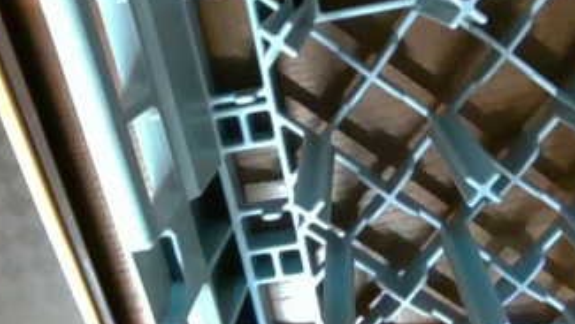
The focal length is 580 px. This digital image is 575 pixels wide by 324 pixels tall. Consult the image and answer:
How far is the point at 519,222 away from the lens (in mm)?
270

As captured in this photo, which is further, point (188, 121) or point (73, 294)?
point (73, 294)

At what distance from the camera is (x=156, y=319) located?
18.8 cm

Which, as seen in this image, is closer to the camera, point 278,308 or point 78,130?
point 78,130

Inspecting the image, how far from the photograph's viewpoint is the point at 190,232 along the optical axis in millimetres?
212

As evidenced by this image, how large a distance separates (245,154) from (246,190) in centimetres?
1.8

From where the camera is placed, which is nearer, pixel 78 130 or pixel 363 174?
pixel 363 174

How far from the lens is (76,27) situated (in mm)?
160

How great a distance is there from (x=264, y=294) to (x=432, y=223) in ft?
0.298

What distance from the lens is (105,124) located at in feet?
0.550

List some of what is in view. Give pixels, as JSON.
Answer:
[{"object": "grey rack", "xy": [455, 177]}]

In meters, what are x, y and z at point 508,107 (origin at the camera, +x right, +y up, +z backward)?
(0.098, 0.024, -0.251)

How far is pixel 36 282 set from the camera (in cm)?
30.0

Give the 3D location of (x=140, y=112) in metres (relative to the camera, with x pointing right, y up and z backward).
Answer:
(-0.047, 0.016, -0.187)

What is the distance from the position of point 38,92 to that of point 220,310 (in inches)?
5.09

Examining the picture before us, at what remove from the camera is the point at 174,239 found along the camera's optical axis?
200mm

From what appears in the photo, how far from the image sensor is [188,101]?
23.0cm

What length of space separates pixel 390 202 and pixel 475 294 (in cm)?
5.8
